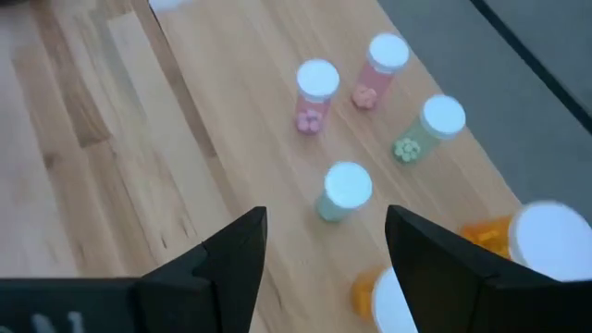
Q1. Measuring how far the white cap at (442, 112) is from the pink medicine bottle at (317, 75), with the tape's end hooked on the pink medicine bottle at (317, 75), which way does the tape run across the photo: right or left?
A1. right

Q2. Would nudging the camera rightward bring the white cap at (442, 112) closer to the middle of the view?
A2. yes

